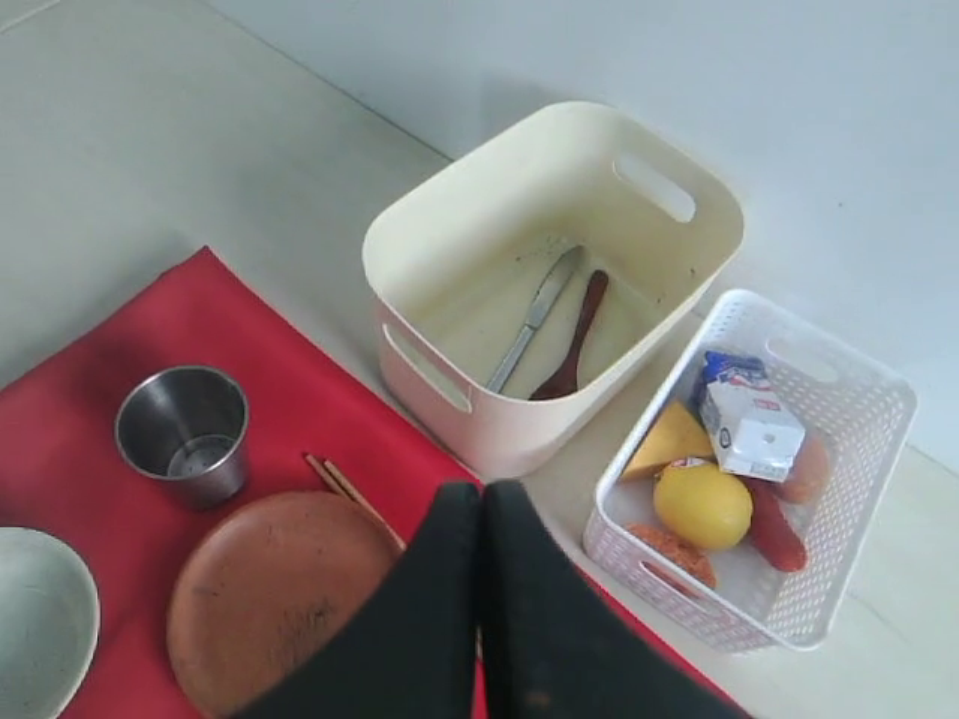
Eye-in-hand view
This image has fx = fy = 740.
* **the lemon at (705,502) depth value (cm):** 49
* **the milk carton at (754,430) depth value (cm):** 49
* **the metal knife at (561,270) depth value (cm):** 65
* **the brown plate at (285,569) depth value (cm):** 48
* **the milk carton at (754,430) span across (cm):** 7
